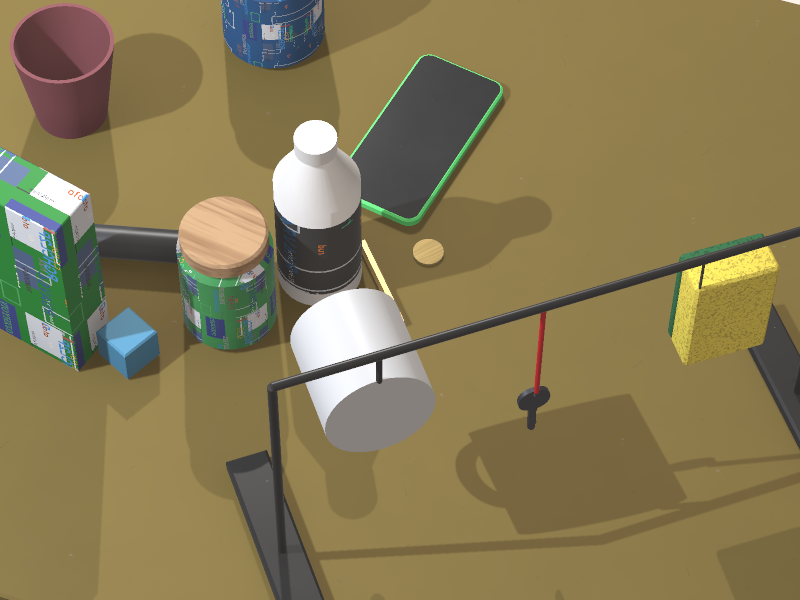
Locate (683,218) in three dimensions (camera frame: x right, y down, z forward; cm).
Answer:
(21.1, -6.1, 199.1)

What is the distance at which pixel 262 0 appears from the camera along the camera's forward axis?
1.999 meters

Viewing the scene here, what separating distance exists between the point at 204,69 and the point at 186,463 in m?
0.355

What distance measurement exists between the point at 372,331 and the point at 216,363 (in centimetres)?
23.6

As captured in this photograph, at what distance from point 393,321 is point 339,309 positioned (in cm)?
3.6

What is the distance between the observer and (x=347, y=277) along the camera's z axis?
192.8 cm

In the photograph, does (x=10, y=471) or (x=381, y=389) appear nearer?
(x=381, y=389)

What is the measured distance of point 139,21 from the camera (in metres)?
2.096

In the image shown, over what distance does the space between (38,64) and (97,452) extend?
1.080 feet

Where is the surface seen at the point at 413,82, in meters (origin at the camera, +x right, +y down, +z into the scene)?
(0.010, -0.167, 2.052)

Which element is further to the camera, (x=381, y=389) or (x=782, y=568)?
(x=782, y=568)

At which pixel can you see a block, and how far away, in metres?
(128, 343), 1.888 metres

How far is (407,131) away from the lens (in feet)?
6.645

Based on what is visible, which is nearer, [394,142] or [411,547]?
[411,547]

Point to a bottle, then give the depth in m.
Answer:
[317, 216], 1.853 m

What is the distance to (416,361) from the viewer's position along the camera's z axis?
1.714 m

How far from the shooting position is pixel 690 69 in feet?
6.797

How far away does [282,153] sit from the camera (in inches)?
79.65

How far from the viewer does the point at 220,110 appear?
2046 millimetres
